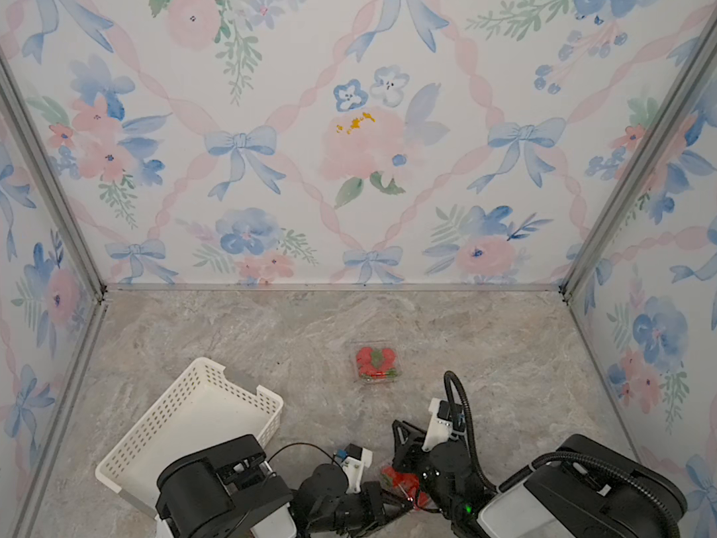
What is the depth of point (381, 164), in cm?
102.0
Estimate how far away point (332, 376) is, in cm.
107.7
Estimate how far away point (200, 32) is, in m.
0.828
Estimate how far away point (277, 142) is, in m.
0.985
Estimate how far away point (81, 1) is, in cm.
79.3
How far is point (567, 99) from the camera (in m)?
0.913
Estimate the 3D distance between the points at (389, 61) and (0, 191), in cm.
73.1
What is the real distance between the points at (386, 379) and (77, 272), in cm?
77.3
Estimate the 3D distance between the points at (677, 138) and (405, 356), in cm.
65.2
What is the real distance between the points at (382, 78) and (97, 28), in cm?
49.2
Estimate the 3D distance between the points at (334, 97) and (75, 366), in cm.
80.8
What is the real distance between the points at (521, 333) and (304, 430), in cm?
56.4
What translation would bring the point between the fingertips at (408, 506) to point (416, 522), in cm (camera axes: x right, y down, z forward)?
1.6, 3.2, 1.0
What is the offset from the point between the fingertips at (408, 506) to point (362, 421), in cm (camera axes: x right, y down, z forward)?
-6.4, -12.5, 13.9
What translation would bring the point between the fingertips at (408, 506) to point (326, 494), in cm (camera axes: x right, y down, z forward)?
-14.9, -6.6, -14.4
